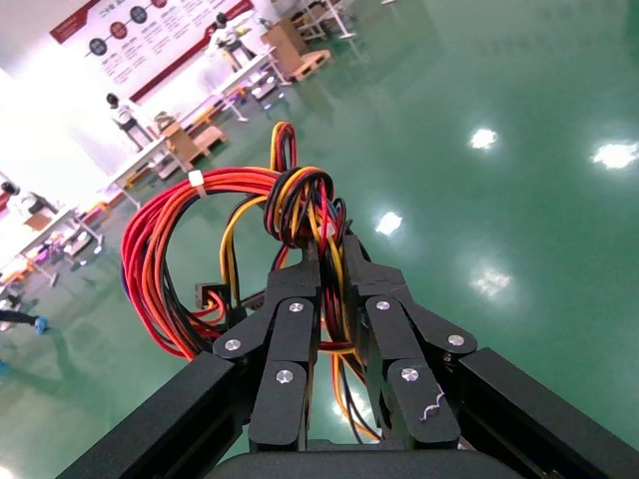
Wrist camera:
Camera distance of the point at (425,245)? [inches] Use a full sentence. Relative to the camera, the point at (425,245) sits at a depth of 95.4in.
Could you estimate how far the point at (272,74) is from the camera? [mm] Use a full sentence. The point at (272,74) sits 7315mm from the camera.
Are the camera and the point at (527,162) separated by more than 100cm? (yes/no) Yes
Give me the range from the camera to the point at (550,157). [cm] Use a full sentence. The camera sees the point at (550,157) at a depth of 237.7cm.
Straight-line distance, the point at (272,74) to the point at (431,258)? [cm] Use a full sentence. The Euclidean distance from the point at (272,74) to the point at (431,258) measures 593.3cm.
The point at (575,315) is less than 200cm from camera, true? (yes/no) Yes
